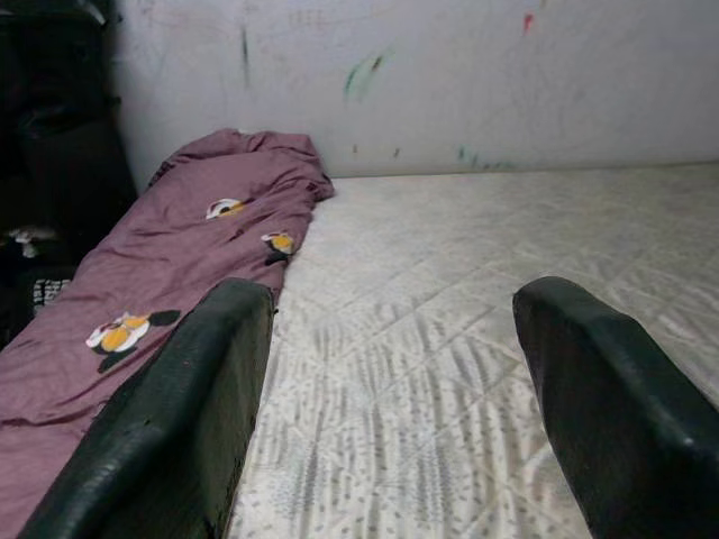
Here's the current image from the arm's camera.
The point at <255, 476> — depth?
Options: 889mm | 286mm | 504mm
504mm
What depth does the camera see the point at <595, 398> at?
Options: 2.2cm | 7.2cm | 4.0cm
7.2cm
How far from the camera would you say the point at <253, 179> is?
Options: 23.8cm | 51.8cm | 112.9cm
112.9cm
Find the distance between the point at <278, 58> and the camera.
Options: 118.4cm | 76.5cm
118.4cm
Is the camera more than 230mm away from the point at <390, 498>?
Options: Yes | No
Yes
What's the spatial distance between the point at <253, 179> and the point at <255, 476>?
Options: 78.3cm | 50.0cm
78.3cm
